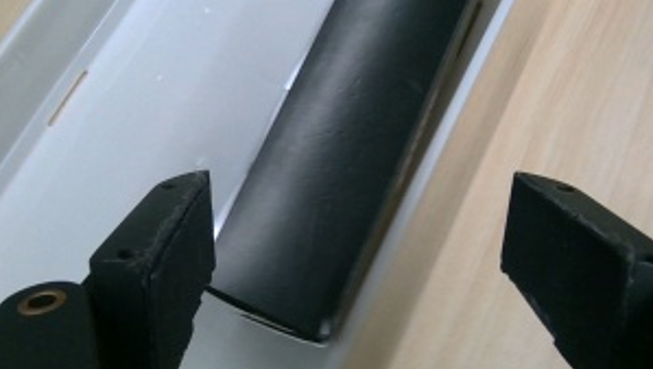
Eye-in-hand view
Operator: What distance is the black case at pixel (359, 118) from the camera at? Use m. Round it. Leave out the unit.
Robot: 0.16
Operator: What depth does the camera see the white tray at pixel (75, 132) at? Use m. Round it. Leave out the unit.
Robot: 0.24
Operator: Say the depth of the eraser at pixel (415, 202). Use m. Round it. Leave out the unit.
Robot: no eraser visible
